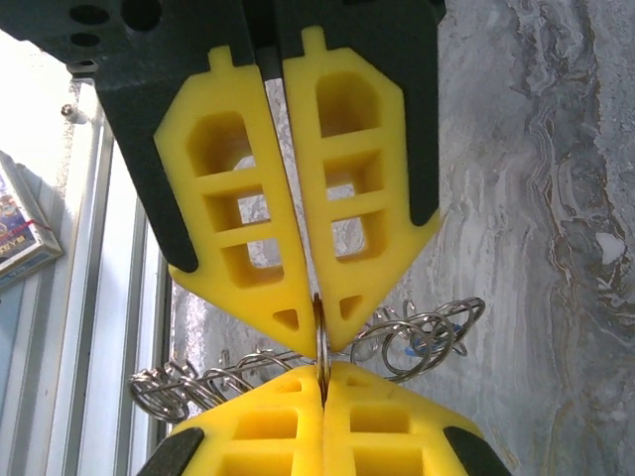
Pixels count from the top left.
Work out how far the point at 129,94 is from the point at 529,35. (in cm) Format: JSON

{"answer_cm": 34.5}

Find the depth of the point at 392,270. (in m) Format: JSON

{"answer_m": 0.081}

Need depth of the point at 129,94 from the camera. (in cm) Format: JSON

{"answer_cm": 6.3}

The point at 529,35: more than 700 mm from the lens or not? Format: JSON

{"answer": false}

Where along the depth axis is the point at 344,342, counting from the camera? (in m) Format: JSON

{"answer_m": 0.086}

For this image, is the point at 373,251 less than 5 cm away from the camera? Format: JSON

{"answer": false}

